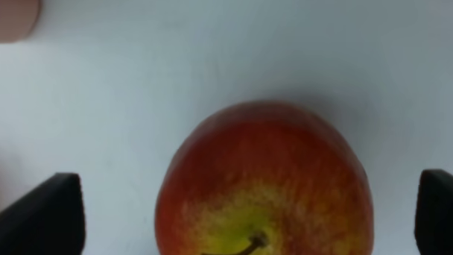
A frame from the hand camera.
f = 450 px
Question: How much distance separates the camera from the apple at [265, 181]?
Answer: I'd say 14.8 cm.

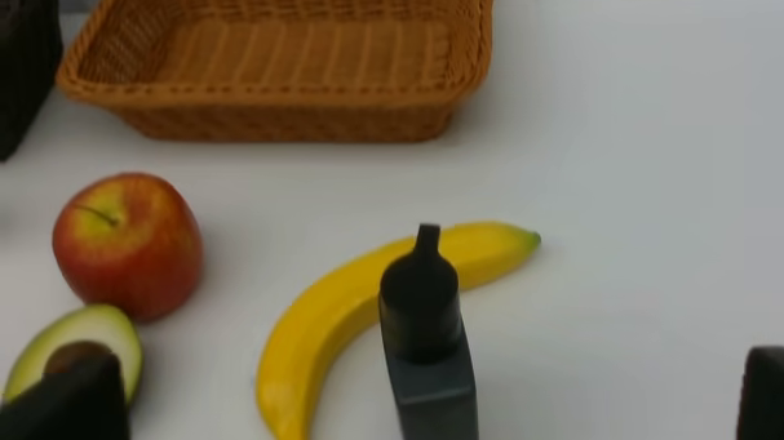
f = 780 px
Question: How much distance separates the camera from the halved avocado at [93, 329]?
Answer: I'd say 42.7 cm.

